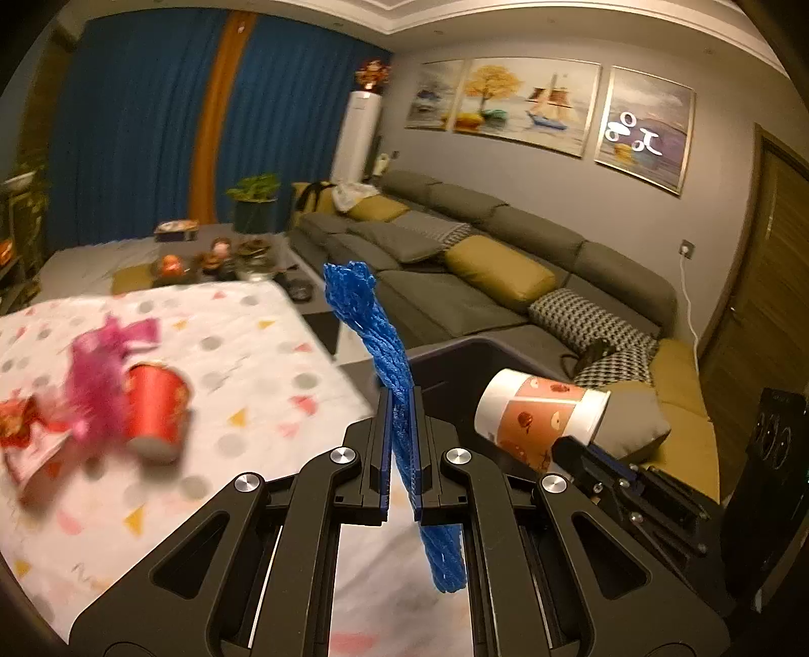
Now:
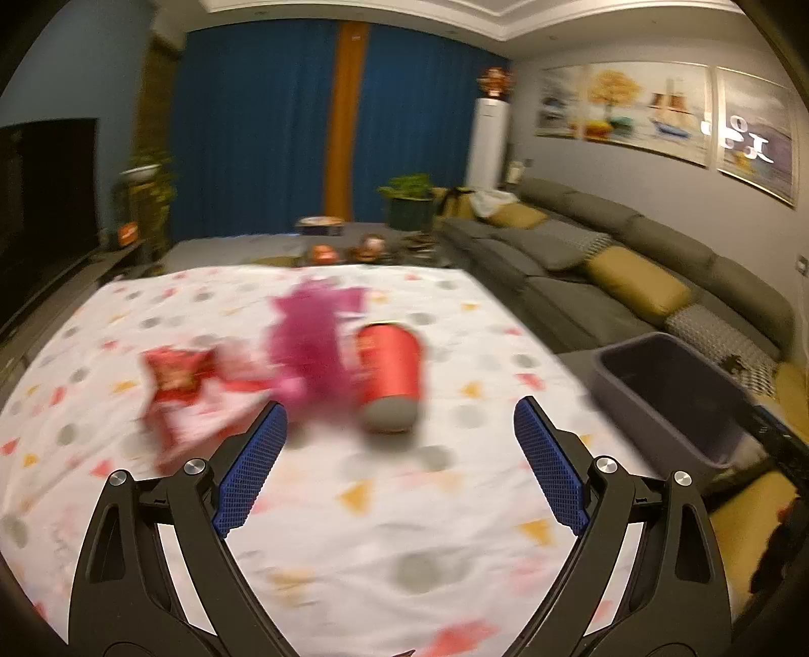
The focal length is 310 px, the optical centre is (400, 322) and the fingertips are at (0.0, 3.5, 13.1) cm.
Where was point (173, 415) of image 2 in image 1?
[13, 458]
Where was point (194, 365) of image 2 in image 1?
[23, 413]
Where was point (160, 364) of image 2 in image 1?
[3, 413]
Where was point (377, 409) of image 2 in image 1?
[138, 446]
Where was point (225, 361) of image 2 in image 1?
[41, 407]
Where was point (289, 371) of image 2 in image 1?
[79, 413]
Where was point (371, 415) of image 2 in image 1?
[139, 451]
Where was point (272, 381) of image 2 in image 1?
[71, 423]
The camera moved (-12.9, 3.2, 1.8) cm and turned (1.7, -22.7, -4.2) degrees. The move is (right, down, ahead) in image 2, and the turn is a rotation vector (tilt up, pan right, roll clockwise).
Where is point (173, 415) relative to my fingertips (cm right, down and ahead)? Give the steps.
Same point in image 1: (13, 458)
Lens distortion: too large to triangulate
Depth: about 15.6 cm
Right of the camera: about -15.0 cm
Down from the camera: about 6.2 cm
Offset = (right, down, depth) - fingertips = (-15.0, 6.2, 15.6) - (0.0, 3.5, 13.1) = (-15.0, 2.7, 2.5) cm
Would closing now pinch that exact spot? no
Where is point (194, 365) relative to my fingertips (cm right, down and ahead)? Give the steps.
Same point in image 1: (23, 413)
Lens distortion: too large to triangulate
Depth: about 20.8 cm
Right of the camera: about -16.7 cm
Down from the camera: about 3.5 cm
Offset = (right, down, depth) - fingertips = (-16.7, 3.5, 20.8) - (0.0, 3.5, 13.1) = (-16.7, 0.0, 7.7) cm
Would closing now pinch that exact spot? no
